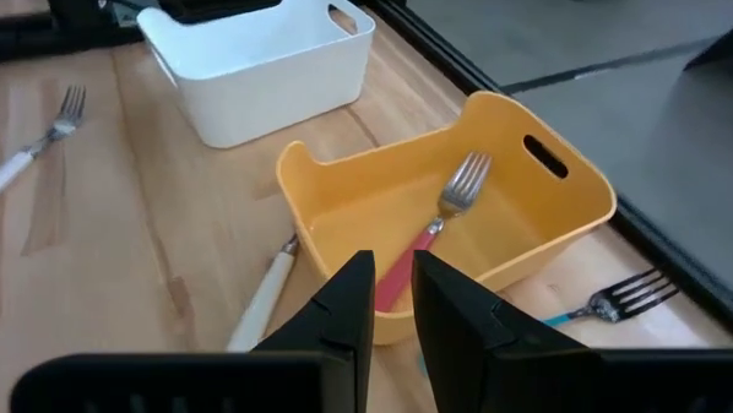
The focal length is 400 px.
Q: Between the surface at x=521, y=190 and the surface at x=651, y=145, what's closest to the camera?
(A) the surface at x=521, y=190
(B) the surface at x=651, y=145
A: (A)
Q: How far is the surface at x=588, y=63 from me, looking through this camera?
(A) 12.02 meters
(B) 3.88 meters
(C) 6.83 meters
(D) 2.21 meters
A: (D)
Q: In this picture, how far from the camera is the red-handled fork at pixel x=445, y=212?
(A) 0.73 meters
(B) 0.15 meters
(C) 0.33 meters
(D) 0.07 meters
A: (C)
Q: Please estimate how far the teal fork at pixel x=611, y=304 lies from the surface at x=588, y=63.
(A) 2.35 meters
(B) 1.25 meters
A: (A)
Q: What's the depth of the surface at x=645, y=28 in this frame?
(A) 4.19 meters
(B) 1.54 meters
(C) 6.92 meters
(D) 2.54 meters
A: (D)
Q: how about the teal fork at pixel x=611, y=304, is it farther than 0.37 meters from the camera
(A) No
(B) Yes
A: (A)
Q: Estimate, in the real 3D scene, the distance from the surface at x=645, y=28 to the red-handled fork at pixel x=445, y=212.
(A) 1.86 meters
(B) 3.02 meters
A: (B)
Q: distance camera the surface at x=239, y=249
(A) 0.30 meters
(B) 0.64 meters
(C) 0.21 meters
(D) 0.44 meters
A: (A)
